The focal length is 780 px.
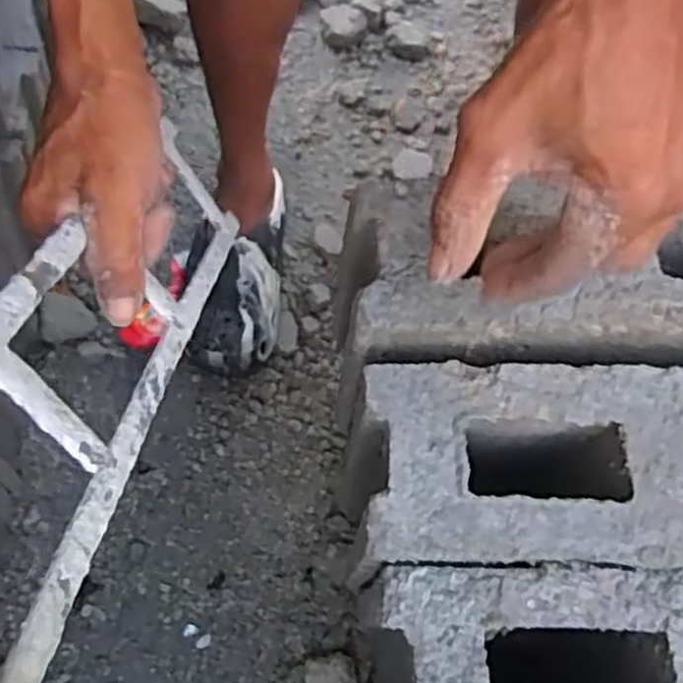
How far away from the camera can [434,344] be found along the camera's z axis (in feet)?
1.374

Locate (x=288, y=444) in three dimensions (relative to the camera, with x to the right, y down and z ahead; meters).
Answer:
(-0.057, 0.108, 0.819)

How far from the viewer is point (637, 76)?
0.920 feet

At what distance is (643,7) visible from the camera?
27.9 cm

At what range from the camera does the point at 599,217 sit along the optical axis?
0.291 m

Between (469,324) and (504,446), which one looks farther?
(504,446)

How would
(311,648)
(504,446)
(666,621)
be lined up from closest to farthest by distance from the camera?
(666,621) < (504,446) < (311,648)

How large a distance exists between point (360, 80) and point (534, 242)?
0.733 metres

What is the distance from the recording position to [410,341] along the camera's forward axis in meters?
0.414

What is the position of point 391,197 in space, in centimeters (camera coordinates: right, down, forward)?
(2.6, -7.9, 43.0)

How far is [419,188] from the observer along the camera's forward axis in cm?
43.3

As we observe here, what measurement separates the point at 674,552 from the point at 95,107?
335mm

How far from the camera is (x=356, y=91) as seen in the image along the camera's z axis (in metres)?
1.008

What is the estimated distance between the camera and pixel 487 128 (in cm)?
29.4

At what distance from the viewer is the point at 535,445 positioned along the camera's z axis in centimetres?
44.5

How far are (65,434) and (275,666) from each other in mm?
530

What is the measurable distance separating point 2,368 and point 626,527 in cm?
28.5

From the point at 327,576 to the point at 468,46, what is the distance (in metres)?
0.712

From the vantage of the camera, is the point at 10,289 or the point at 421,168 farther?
the point at 421,168

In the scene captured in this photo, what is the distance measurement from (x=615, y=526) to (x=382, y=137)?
0.700m

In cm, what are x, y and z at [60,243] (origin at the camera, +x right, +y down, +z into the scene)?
(-12.4, -4.3, 33.6)

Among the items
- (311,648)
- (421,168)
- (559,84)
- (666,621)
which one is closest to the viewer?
(559,84)

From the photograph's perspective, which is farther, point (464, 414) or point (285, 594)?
point (285, 594)
